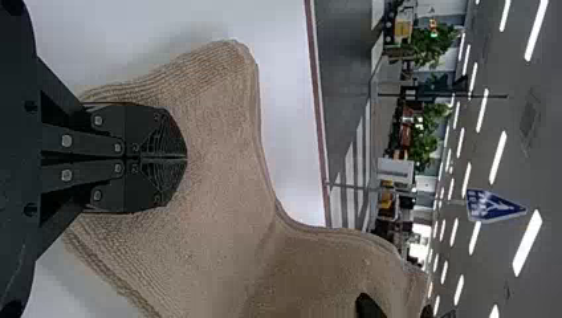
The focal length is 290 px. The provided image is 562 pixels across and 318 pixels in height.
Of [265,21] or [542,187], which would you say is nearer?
[265,21]

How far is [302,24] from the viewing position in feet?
1.266

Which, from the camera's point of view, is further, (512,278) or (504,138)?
(504,138)

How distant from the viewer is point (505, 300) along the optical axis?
15.944ft

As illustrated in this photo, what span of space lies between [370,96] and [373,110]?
21.01 inches

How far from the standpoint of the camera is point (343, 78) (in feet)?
12.967

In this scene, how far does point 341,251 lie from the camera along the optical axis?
29.9cm

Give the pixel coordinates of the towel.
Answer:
[218, 153]

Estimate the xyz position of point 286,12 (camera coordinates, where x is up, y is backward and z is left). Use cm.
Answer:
(17.3, -33.9, -0.7)

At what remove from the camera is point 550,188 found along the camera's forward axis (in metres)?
3.853

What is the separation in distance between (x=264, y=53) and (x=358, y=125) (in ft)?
16.409

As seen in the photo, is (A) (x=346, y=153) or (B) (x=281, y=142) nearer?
(B) (x=281, y=142)

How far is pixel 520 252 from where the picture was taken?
4498 mm

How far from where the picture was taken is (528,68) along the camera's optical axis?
510.8 cm

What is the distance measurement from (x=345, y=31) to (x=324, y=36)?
2.998 ft

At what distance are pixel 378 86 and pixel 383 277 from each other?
22.075ft

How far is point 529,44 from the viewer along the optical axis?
5.120 meters

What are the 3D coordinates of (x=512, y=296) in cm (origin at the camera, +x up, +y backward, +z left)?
(-226.7, -465.3, -378.2)
